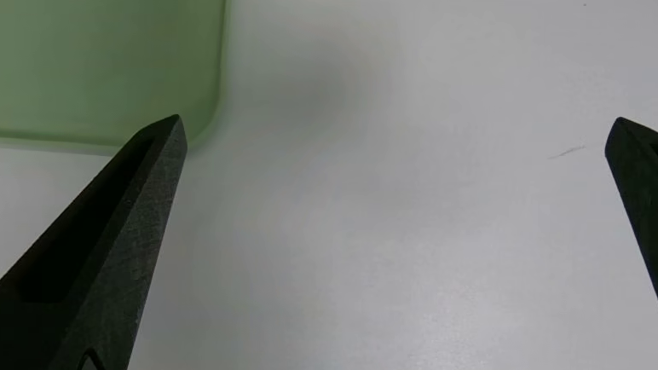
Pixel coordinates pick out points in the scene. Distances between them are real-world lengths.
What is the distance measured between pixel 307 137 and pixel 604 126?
6.72 inches

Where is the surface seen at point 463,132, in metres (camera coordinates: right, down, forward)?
(0.076, -0.030, 0.311)

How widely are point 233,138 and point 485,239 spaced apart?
0.499 feet

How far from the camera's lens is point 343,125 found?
311 mm

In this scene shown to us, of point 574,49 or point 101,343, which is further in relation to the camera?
point 574,49

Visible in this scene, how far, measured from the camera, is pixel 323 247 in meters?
0.311

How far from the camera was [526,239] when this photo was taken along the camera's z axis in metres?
0.311

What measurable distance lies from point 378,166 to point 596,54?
0.466 feet

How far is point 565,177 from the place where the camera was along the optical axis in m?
0.311

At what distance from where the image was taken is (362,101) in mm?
311

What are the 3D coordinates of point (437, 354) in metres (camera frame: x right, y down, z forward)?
(0.061, 0.094, 0.311)

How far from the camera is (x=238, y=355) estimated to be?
0.312m

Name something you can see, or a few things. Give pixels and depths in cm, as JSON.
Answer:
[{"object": "white table", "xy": [443, 258], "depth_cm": 31.1}]

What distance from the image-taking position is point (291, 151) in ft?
1.020

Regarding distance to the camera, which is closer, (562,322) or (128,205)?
(128,205)

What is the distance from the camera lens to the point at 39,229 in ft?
1.021

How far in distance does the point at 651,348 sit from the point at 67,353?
331 millimetres

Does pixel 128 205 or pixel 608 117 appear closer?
pixel 128 205
